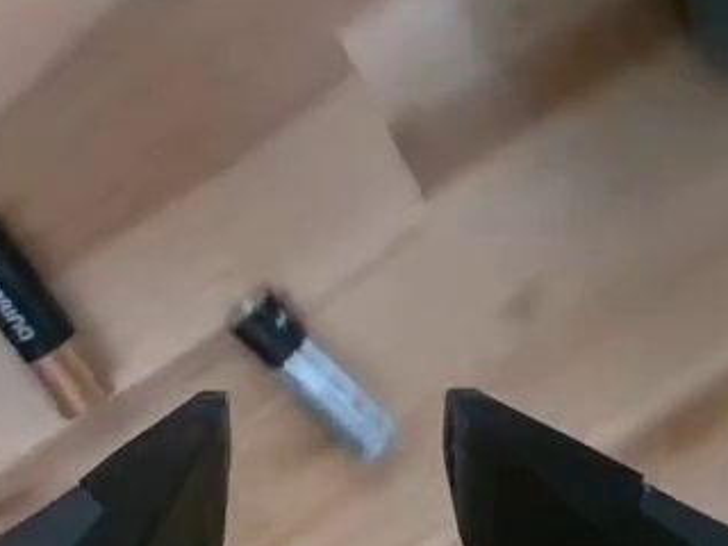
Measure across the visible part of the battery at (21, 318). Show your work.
Physical size ~ 1.4 cm
Opposite edges: (3, 332), (53, 296)
Apparent size = sqrt((53 - 3)**2 + (332 - 296)**2) = 62 px
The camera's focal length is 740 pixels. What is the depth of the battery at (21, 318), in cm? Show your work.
Distance = focal length * physical size / apparent size = 740 * 1.4 / 62 = 16.7 cm
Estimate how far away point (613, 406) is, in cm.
21.1
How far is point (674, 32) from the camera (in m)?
0.18
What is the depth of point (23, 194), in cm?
17.2
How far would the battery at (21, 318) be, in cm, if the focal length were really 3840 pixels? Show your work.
Distance = focal length * physical size / apparent size = 3840 * 1.4 / 62 = 86.7 cm
